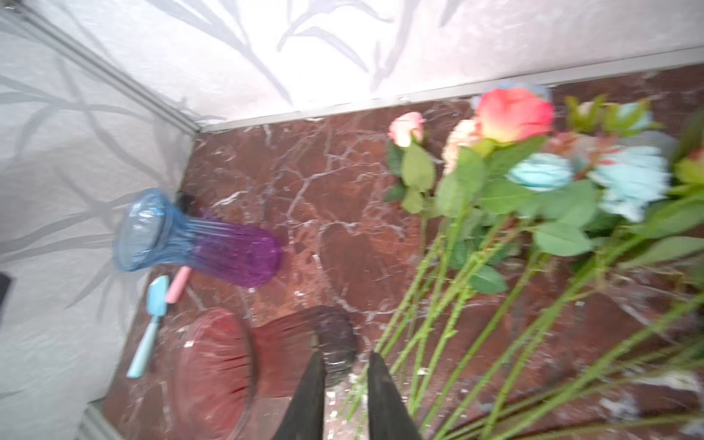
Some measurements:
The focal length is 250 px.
Compare the depth of the spot at pixel (241, 128) and the spot at pixel (458, 177). Which is farther? Answer in a sentence. Answer: Between the spot at pixel (241, 128) and the spot at pixel (458, 177), the more distant from the lens is the spot at pixel (241, 128).
Could you tell me how far apart the spot at pixel (263, 179) and the spot at pixel (241, 128) really are (inches)? Answer in a sentence. Answer: As the crow flies, the spot at pixel (263, 179) to the spot at pixel (241, 128) is 7.4 in.
How far would I have to move to get from the spot at pixel (534, 396) to the spot at pixel (162, 336) in a straight line (inches)? Answer in a sentence. Answer: The spot at pixel (162, 336) lies at a distance from the spot at pixel (534, 396) of about 27.3 in.
Is it the spot at pixel (534, 396) or the spot at pixel (162, 336) that's farther from the camera? Answer in a sentence. Answer: As for the spot at pixel (534, 396) and the spot at pixel (162, 336), the farther away is the spot at pixel (162, 336).
Find the difference in distance from the camera, the spot at pixel (263, 179) versus the spot at pixel (519, 178). In inches, please. Answer in a sentence. Answer: Relative to the camera, the spot at pixel (263, 179) is deeper than the spot at pixel (519, 178) by 12.3 in.
